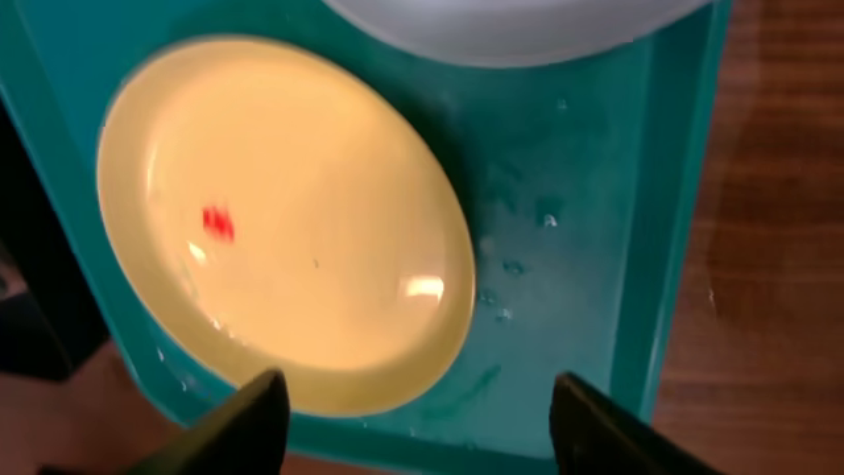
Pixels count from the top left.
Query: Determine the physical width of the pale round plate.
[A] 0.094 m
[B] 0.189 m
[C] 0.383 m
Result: B
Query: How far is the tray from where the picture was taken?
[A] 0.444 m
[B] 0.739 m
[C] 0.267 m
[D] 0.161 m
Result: D
